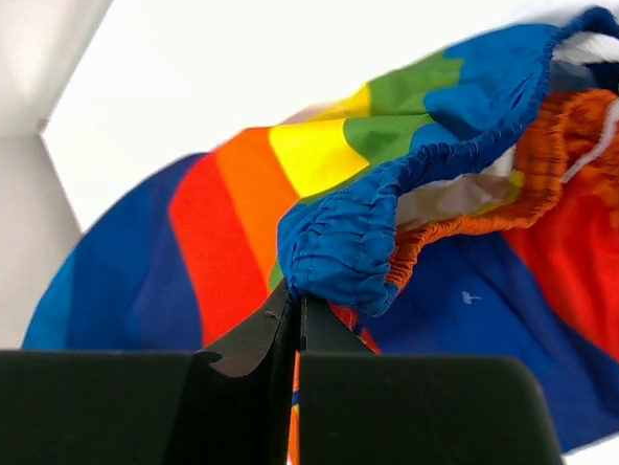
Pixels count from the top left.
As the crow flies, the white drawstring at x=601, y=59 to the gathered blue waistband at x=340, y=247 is 0.181 m.
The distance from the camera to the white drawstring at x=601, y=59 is 0.199 m.
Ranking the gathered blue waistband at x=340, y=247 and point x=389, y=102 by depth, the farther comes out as point x=389, y=102.
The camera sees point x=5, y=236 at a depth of 0.725 m.
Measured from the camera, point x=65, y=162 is 0.702 m away.
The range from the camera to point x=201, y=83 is 0.413 m.
